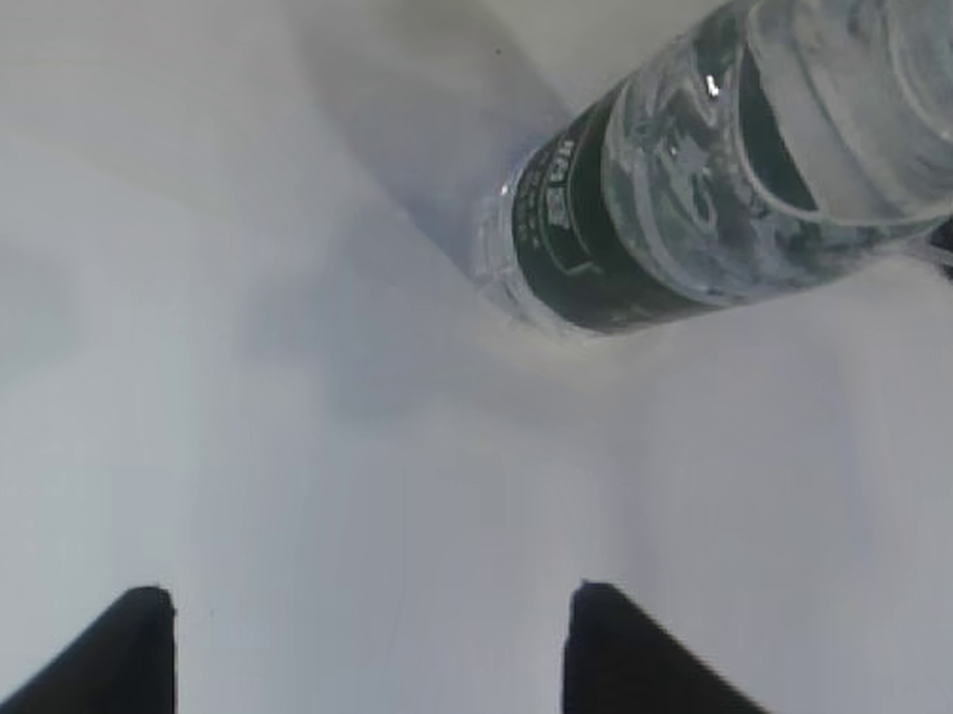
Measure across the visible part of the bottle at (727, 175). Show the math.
Actual size ≈ 5.5 cm
Endpoints: (694, 28), (756, 300)
Size in the image = √((756 - 694)² + (300 - 28)²) = 279 px
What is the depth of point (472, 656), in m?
0.279
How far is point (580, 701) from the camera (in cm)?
11.1
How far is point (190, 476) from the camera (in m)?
0.264
